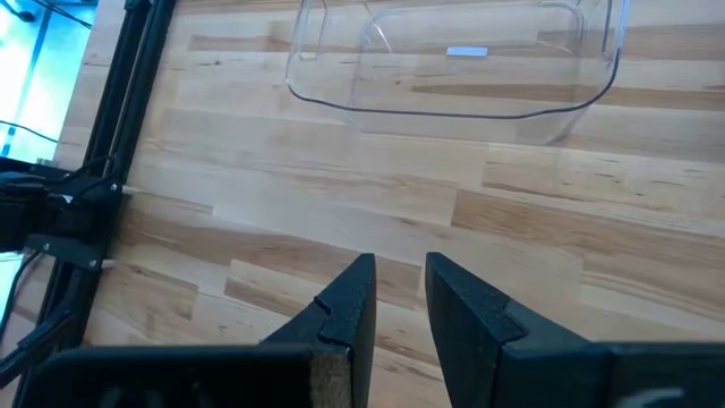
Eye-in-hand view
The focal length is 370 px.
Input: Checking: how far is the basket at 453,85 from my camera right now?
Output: 381 mm
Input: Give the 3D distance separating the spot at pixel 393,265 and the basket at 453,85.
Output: 196 mm
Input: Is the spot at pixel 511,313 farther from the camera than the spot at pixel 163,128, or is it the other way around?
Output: the spot at pixel 163,128
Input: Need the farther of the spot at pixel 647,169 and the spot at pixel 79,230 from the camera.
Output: the spot at pixel 79,230
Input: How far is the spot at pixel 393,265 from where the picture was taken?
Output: 374 mm
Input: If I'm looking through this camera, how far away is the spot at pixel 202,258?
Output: 461 mm
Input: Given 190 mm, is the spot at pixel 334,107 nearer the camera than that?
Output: no
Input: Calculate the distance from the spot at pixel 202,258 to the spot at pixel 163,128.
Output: 205 mm
